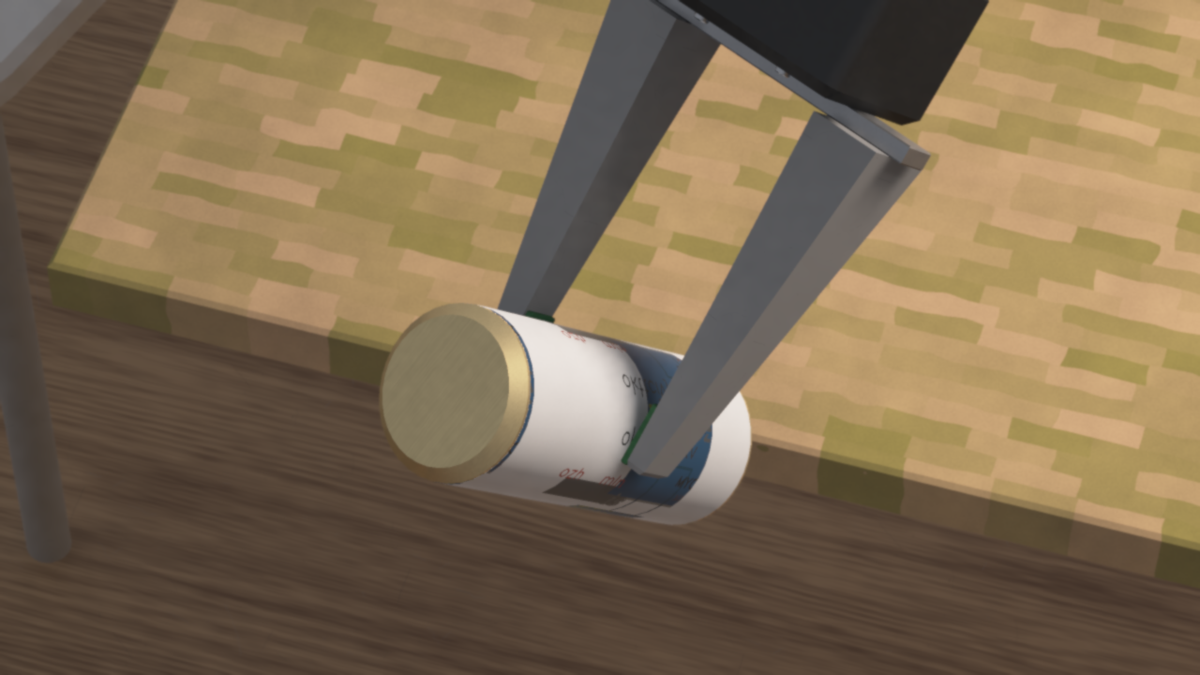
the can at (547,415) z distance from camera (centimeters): 124
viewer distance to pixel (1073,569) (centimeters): 267
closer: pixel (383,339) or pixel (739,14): pixel (739,14)
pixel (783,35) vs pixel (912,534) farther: pixel (912,534)
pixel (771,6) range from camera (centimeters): 124
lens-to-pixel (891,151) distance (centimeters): 124
